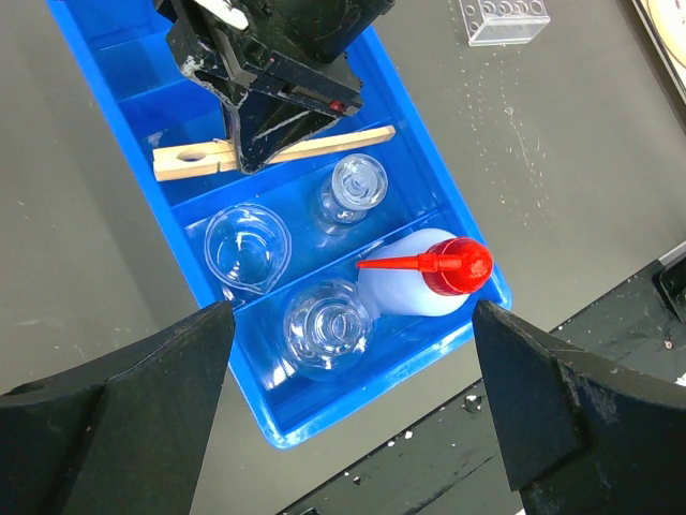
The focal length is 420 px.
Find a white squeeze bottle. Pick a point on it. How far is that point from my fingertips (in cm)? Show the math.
Where the fingertips would meet: pixel (351, 312), depth ≈ 14.9 cm
White squeeze bottle: pixel (427, 273), depth ≈ 24.4 cm
Ahead = object depth - fingertip depth = 24.4 - 14.9 = 9.5 cm
Right of the fingertips ≈ 4.5 cm
Down from the fingertips ≈ -1.1 cm
Straight-line distance = sqrt(ahead^2 + right^2 + down^2) = sqrt(9.5^2 + 4.5^2 + (-1.1)^2) = 10.6 cm
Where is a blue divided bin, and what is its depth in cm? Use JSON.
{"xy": [153, 107], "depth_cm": 30.8}
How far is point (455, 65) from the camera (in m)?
0.427
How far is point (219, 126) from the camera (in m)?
0.356
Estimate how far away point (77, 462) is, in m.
0.067
